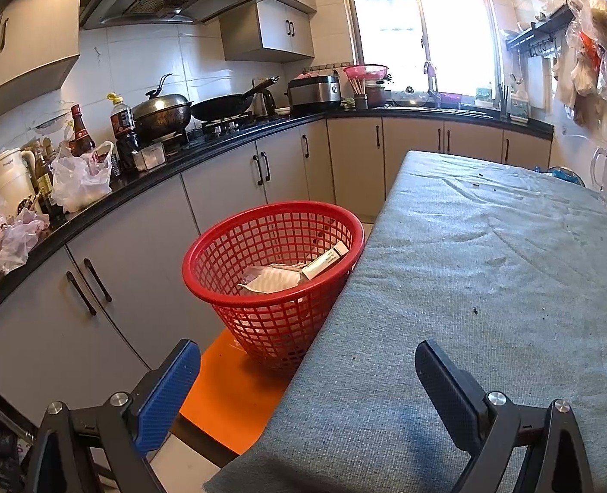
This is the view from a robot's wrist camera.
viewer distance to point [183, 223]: 73.8 centimeters
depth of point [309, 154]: 142.7 centimeters
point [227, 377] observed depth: 34.3 centimeters
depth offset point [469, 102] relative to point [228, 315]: 125.1 centimeters
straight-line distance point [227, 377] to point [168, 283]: 47.2 centimeters
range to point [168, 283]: 70.8 centimeters
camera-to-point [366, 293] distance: 20.5 centimeters
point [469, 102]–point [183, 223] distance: 206.5 centimeters
